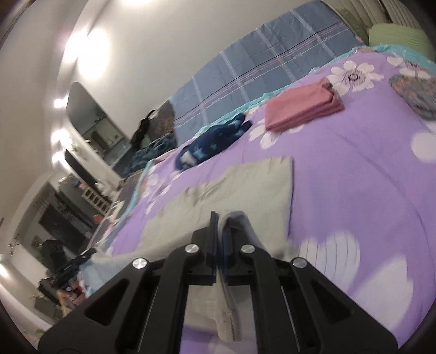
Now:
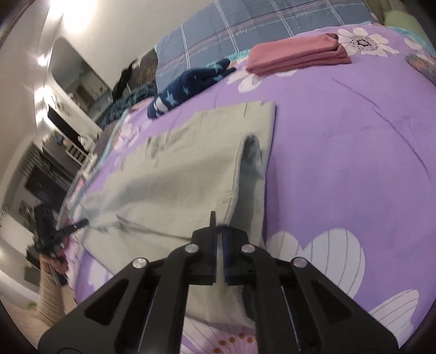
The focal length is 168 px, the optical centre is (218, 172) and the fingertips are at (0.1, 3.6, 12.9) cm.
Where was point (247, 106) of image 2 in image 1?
[271, 162]
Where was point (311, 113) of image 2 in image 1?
[316, 163]
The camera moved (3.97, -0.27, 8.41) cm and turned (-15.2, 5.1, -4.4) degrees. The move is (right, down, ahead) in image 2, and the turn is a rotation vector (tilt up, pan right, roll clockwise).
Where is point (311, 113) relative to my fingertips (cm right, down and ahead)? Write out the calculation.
Same point in image 1: (316, 163)
Lens distortion: too large to triangulate
Estimated depth ≈ 15.5 cm
Right of the camera ≈ 10.1 cm
Down from the camera ≈ -6.5 cm
From the fingertips = (right, down, depth) − fingertips = (10.1, -6.5, 15.5) − (0.1, 3.6, 12.9) = (10.0, -10.1, 2.6) cm
Between the fingers? no
